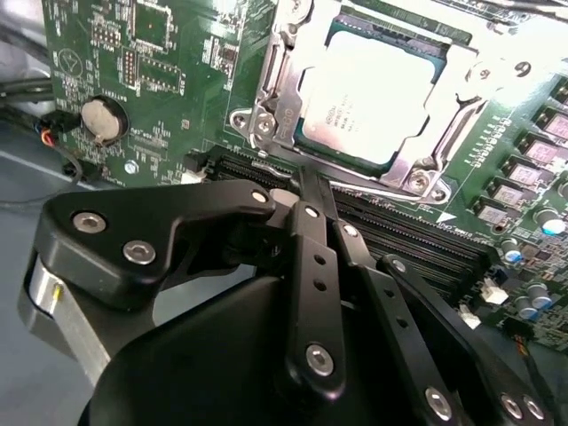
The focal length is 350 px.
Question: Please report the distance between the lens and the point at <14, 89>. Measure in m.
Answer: 0.186 m

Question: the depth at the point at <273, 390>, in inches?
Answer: 2.4 in

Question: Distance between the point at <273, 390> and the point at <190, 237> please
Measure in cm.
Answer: 4.4 cm

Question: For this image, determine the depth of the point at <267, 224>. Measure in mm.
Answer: 108 mm

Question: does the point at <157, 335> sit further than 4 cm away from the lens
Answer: yes

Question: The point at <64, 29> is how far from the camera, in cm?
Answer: 15.4 cm

